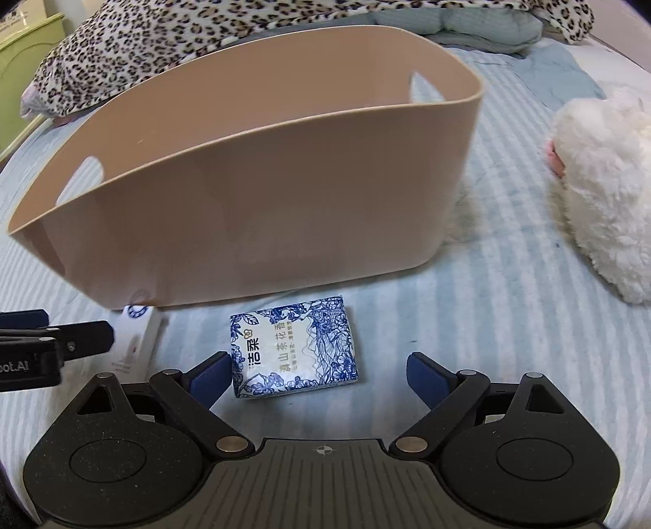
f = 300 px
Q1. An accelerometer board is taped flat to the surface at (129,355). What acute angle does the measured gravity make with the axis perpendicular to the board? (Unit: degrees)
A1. 2

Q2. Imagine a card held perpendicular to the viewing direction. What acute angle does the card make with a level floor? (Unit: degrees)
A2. 34

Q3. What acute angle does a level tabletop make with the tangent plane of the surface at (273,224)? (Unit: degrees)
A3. 88

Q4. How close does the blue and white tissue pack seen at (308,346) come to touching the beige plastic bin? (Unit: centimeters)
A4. 2.5

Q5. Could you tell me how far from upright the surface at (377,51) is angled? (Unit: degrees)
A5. 9

